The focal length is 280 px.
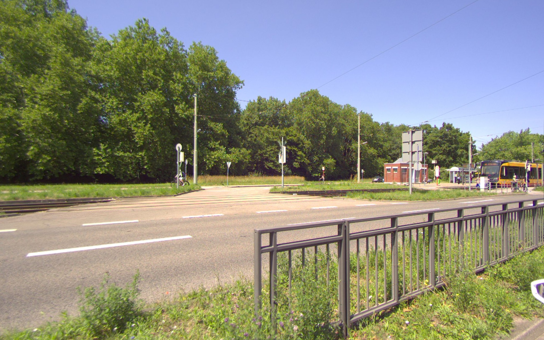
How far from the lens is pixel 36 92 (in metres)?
29.4

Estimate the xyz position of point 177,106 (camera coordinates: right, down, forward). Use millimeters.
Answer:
(-12932, -8287, 38397)

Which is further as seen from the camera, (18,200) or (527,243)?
(18,200)

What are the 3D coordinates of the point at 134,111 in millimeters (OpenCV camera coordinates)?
(-16887, -6865, 34490)

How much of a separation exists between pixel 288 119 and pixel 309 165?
12.4m

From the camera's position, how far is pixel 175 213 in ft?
33.2

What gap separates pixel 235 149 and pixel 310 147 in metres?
28.3

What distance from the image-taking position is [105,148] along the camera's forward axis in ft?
107

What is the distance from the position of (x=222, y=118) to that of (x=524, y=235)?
4718 centimetres

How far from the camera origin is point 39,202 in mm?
14170

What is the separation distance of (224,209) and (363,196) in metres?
9.49

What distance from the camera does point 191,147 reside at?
39786mm

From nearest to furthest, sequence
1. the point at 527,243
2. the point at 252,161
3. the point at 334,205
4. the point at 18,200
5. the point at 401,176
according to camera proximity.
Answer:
the point at 527,243 → the point at 334,205 → the point at 18,200 → the point at 401,176 → the point at 252,161

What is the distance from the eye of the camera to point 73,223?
831cm

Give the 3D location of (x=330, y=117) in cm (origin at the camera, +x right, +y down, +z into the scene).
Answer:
(1496, -1272, 7082)

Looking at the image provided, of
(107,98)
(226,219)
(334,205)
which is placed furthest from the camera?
(107,98)

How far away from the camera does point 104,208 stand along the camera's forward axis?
35.5 feet

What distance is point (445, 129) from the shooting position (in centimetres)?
7411

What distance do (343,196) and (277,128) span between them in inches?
1847

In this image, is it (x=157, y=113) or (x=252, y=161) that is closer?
(x=157, y=113)

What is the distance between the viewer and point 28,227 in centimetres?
765

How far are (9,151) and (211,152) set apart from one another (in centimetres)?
2201

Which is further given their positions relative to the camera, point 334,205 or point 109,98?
point 109,98
